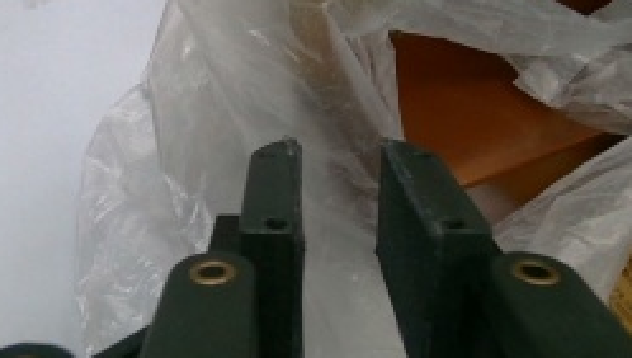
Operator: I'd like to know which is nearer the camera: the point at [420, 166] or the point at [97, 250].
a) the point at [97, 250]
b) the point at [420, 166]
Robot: b
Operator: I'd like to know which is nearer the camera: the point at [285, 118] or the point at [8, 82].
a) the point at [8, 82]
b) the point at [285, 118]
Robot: b
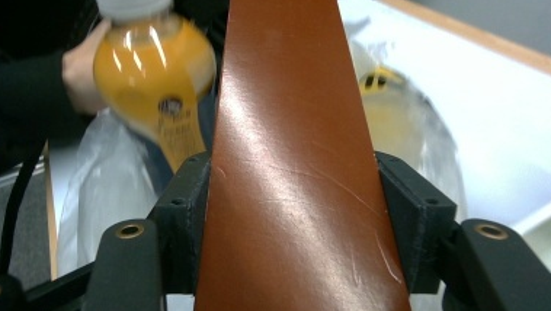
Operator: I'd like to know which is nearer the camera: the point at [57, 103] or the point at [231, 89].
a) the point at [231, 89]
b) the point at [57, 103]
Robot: a
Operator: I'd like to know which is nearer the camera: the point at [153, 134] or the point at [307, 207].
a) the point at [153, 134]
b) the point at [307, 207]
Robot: b
